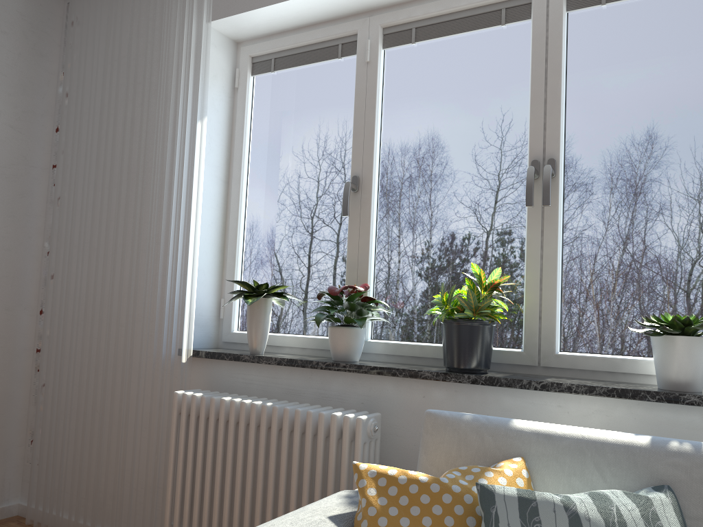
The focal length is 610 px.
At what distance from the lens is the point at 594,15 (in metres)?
2.21

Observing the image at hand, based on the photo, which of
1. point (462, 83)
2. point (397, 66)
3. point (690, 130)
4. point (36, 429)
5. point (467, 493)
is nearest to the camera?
point (467, 493)

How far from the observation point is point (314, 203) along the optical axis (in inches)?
108

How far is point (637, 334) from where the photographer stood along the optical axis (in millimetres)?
2043

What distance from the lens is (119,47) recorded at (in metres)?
2.99

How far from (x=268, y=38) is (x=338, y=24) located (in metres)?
0.40

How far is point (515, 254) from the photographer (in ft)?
7.46

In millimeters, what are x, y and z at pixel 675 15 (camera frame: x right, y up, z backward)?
(1105, 882, -2074)

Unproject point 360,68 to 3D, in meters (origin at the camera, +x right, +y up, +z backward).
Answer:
(0.04, 0.89, -2.65)

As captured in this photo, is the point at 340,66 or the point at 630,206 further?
the point at 340,66

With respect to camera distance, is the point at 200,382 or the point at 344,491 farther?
the point at 200,382

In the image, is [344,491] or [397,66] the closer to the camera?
[344,491]

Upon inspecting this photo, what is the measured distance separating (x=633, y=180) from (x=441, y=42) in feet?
3.16

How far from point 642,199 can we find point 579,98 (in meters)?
0.44

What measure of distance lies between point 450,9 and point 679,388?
1655mm

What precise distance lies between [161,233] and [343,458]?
1355 mm

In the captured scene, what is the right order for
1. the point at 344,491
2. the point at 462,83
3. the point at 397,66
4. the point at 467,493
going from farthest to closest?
1. the point at 397,66
2. the point at 462,83
3. the point at 344,491
4. the point at 467,493

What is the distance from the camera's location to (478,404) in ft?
6.67

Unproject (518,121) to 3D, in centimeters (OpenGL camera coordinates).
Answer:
(64, 58, -231)

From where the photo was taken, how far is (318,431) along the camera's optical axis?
6.81 ft

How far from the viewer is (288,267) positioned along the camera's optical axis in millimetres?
2790

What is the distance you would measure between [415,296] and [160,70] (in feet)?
5.21

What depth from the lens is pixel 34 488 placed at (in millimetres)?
3051
